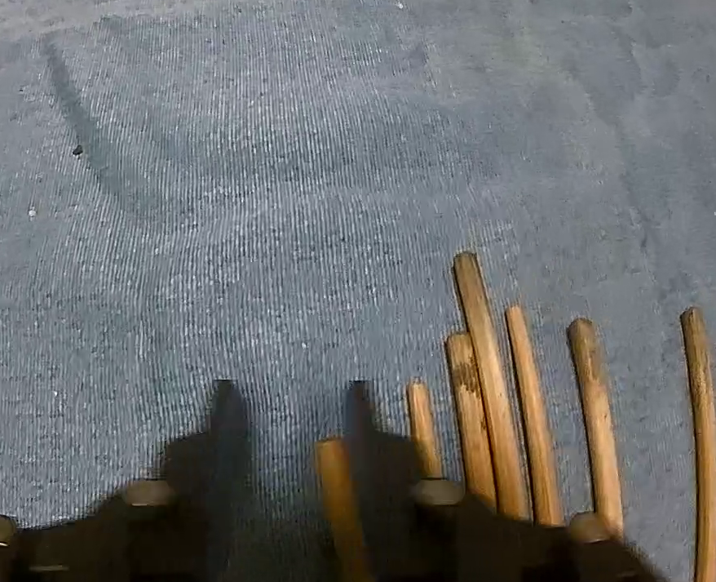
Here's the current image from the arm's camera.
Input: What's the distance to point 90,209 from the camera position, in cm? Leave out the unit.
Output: 14.0
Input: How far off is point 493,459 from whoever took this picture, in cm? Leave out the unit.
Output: 12.4
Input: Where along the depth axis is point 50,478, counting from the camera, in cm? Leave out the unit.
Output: 11.0
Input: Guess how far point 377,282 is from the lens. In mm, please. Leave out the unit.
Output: 141
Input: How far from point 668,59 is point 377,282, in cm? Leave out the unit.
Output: 20.6
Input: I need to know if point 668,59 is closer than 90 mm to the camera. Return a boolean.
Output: false
